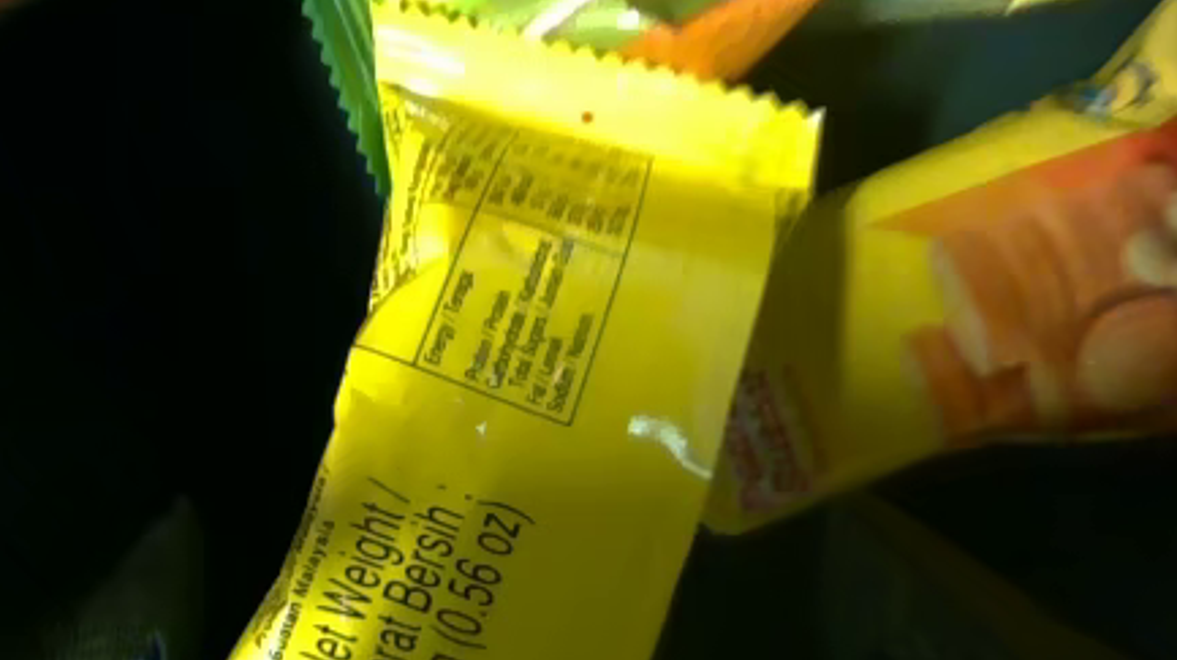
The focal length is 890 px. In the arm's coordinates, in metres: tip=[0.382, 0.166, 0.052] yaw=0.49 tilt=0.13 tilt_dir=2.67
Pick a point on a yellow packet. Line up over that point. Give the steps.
Yellow packet: at (602, 177)
Where the gripper would land: (498, 561)
Gap right in the image ≈ 0.010 m
Gap up in the image ≈ 0.039 m
Image right, in the arm's axes = (cos(yaw), sin(yaw)) = (cos(0.49), sin(0.49)) = (0.882, 0.471)
Image up, in the arm's axes = (-sin(yaw), cos(yaw)) = (-0.471, 0.882)
Move = gap right × image right + gap up × image up = 0.010 × (0.882, 0.471) + 0.039 × (-0.471, 0.882) = (-0.010, 0.039) m
New position = tip + move = (0.382, 0.166) + (-0.010, 0.039) = (0.372, 0.205) m
Length of the move = √((-0.010)² + 0.039²) = 0.040 m
Lined up before the move (within 0.02 m)? 0.040 ≥ 0.02, so no
